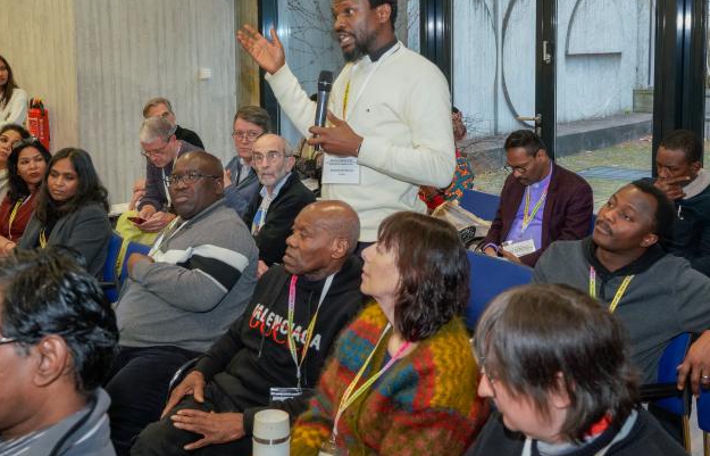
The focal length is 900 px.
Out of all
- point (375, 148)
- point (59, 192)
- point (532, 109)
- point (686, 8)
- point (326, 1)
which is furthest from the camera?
point (326, 1)

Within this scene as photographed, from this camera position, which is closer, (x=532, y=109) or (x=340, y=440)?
(x=340, y=440)

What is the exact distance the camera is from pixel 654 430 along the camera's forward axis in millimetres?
1574

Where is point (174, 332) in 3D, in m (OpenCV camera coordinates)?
(-0.71, 0.41, 3.57)

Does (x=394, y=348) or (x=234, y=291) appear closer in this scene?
(x=394, y=348)

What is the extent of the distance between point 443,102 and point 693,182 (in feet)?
6.06

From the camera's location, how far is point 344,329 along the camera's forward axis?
2760 mm

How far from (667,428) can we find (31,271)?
7.12ft

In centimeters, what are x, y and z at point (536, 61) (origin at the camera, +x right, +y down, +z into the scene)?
(139, -127, 687)

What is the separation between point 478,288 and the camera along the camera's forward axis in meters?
3.78

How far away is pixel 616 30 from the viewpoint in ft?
21.3

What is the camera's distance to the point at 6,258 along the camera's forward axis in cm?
176

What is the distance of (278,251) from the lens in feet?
14.3

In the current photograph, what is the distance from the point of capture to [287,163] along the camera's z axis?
458 centimetres

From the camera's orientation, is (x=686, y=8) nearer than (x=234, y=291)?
No

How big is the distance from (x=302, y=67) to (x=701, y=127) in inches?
165

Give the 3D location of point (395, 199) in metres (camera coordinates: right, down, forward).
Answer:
(0.15, -0.10, 3.21)

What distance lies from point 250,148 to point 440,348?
337cm

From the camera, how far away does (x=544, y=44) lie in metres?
6.80

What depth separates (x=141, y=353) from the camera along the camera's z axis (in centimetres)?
352

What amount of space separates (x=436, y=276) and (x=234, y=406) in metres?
1.15

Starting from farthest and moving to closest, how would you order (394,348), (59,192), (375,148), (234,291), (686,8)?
1. (686,8)
2. (59,192)
3. (234,291)
4. (375,148)
5. (394,348)

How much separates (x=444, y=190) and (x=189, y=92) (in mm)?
4114
